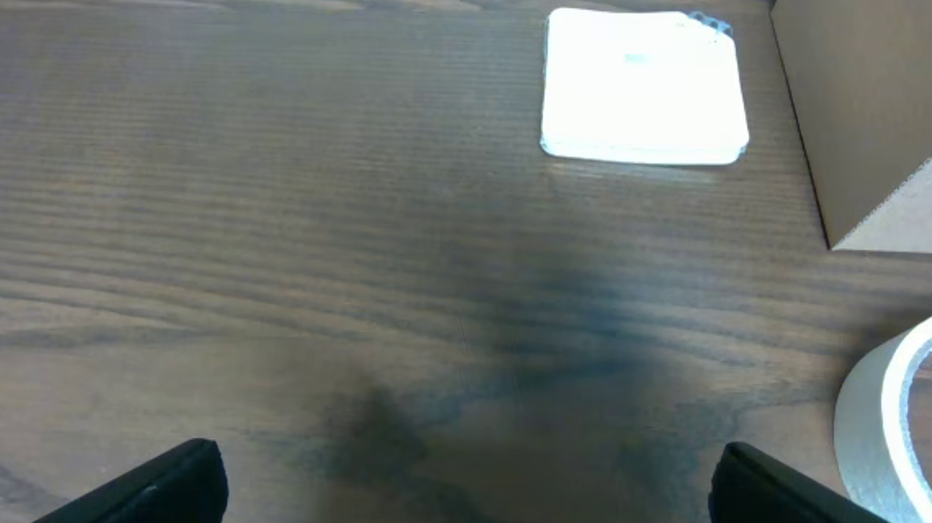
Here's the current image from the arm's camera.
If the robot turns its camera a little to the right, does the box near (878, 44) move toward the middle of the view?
Yes.
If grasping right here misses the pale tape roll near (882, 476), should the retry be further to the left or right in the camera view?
Right.
